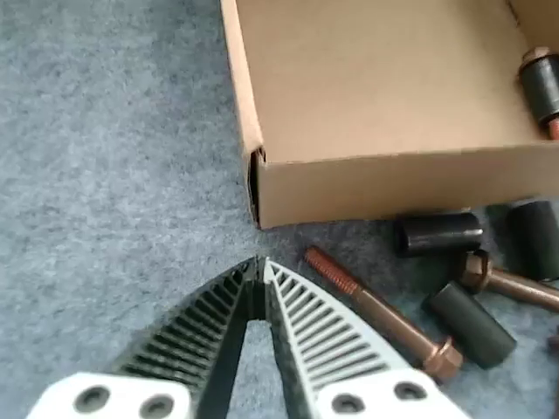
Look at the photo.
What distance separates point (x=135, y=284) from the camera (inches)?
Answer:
6.8 in
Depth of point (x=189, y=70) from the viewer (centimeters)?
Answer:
22.6 cm
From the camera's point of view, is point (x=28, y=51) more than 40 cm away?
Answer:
nope
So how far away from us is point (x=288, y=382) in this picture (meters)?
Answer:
0.092 m
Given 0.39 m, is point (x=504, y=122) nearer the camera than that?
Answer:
yep
